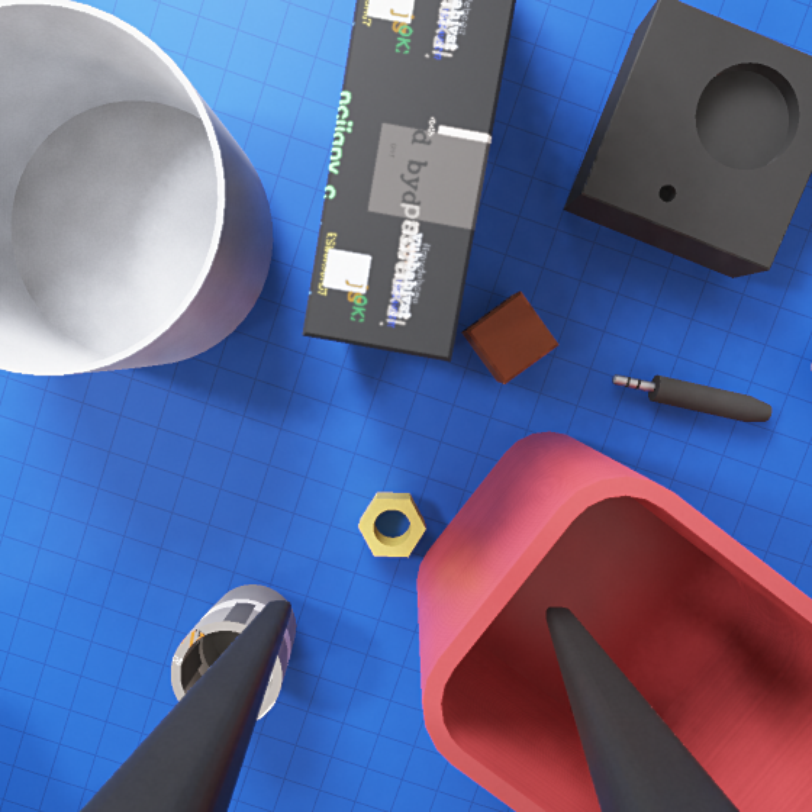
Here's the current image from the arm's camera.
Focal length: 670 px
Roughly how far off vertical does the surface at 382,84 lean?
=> 90°
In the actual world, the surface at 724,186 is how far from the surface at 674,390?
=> 6.3 cm
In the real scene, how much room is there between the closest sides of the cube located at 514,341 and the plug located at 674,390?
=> 2.4 cm
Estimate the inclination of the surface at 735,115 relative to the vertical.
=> 90°
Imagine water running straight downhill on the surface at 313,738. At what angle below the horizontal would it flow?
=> 0°
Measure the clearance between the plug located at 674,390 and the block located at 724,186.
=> 3.7 cm
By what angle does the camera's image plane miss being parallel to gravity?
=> 85°
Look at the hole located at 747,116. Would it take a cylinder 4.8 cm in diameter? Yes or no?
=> no
